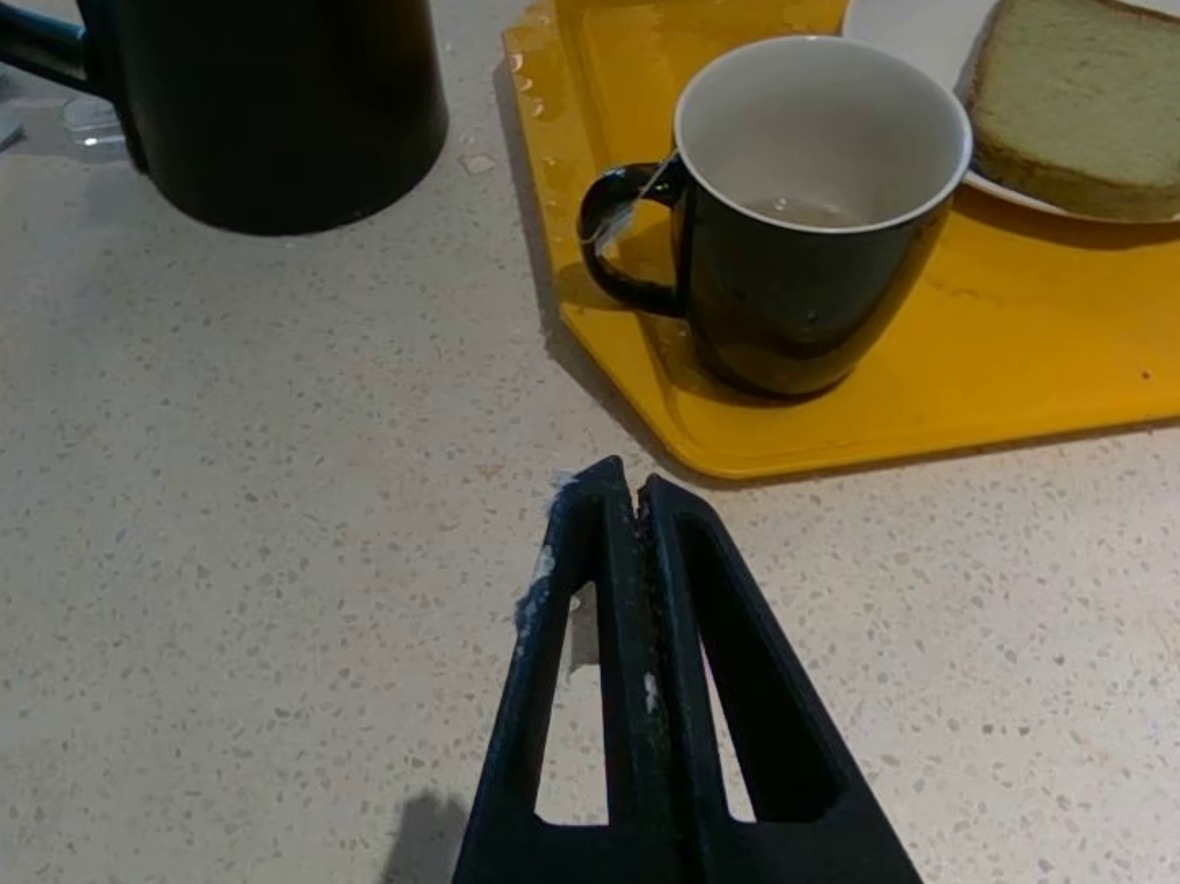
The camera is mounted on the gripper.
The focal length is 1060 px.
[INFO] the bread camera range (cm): 44.7
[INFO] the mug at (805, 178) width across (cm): 9.2
